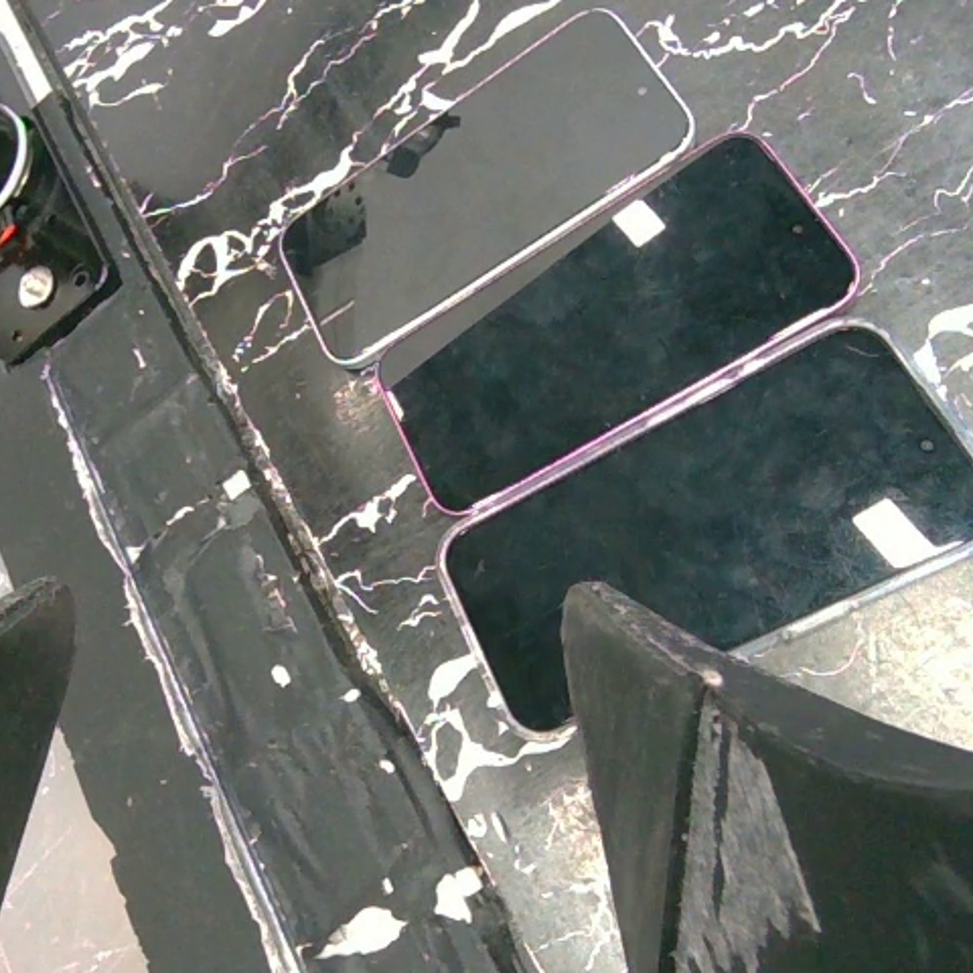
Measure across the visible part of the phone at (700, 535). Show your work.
Actual size: about 14.9 cm
Edge pixels: (477, 647), (945, 413)
Size in pixels = sqrt((945 - 477)^2 + (647 - 413)^2) = 523 px
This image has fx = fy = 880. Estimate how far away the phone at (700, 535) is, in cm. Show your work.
Depth = focal length * actual size / size in pixels = 880 * 14.9 / 523 = 25.1 cm
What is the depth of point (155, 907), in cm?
31.7
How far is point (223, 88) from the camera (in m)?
0.386
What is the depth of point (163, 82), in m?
0.402
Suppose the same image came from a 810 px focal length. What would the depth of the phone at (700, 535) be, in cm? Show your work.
Depth = focal length * actual size / size in pixels = 810 * 14.9 / 523 = 23.1 cm
